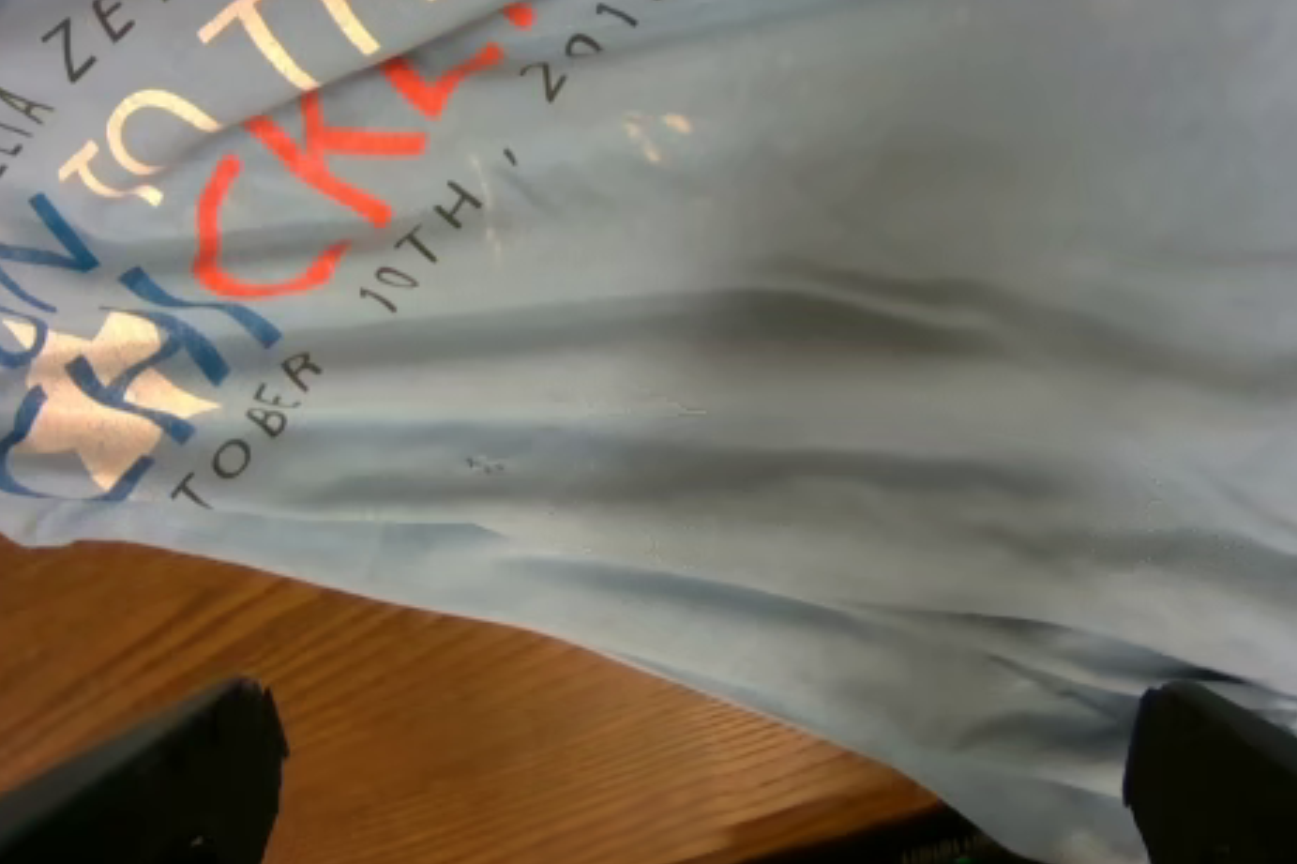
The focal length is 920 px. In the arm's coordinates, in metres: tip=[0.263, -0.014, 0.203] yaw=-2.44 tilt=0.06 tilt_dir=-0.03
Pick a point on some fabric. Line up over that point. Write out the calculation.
Fabric: at (870, 299)
Where the gripper would land: (739, 252)
Error right in the picture ≈ 0.042 m
Error up in the picture ≈ -0.014 m
Picture right, in the arm's axes = (cos(yaw), sin(yaw)) = (cos(-2.44), sin(-2.44)) = (-0.764, -0.645)
Picture up, in the arm's axes = (-sin(yaw), cos(yaw)) = (0.645, -0.764)
Move = error right × picture right + error up × picture up = 0.042 × (-0.764, -0.645) + (-0.014) × (0.645, -0.764) = (-0.041, -0.016) m
Goal = tip + move = (0.263, -0.014) + (-0.041, -0.016) = (0.222, -0.030) m
Length of the move = √((-0.041)² + (-0.016)²) = 0.044 m
Lined up to begin with (within 0.02 m)? 0.044 ≥ 0.02, so no
